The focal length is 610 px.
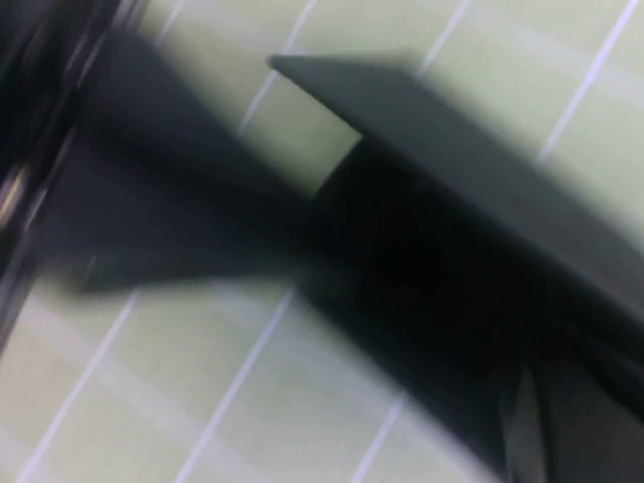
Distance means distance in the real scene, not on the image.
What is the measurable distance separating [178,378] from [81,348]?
41mm

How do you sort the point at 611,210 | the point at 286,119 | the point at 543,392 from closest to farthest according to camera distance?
the point at 543,392 → the point at 611,210 → the point at 286,119

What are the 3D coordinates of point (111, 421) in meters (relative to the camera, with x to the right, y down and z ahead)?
(-0.072, 0.058, 0.213)

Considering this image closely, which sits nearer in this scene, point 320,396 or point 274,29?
point 320,396

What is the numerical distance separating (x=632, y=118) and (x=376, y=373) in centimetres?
12.0

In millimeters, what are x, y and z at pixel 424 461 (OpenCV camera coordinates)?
(32, 64, 190)

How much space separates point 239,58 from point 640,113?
14.9cm

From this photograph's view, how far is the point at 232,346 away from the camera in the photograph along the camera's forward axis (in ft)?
0.696

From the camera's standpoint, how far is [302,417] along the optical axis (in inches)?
7.89

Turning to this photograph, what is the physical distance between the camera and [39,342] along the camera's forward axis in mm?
229

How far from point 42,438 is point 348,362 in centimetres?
11.2

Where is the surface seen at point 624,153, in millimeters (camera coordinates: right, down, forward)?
(100, -33, 203)

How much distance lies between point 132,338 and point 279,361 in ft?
0.184

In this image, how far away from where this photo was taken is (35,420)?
0.220 metres

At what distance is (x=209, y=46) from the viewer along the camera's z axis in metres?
0.253

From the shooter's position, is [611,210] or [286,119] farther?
[286,119]

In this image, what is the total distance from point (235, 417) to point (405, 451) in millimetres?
57

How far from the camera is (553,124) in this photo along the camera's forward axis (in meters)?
0.211

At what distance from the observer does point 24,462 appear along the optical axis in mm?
216

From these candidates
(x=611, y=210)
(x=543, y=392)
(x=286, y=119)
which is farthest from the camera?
(x=286, y=119)

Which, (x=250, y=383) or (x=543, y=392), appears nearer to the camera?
(x=543, y=392)

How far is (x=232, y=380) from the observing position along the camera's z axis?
0.684 ft

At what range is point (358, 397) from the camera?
19.8 centimetres
